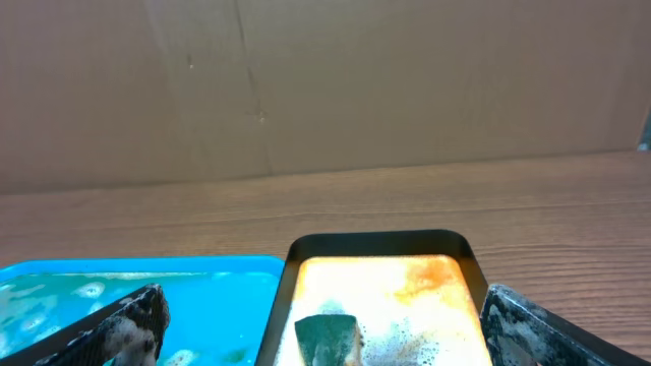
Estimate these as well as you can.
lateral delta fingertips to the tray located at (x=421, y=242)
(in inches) 4 inches right
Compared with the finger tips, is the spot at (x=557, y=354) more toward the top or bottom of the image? bottom
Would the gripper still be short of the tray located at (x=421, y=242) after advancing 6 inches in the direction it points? yes
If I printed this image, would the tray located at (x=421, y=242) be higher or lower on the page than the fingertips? higher
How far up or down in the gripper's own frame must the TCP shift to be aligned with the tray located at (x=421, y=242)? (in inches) 6 inches down
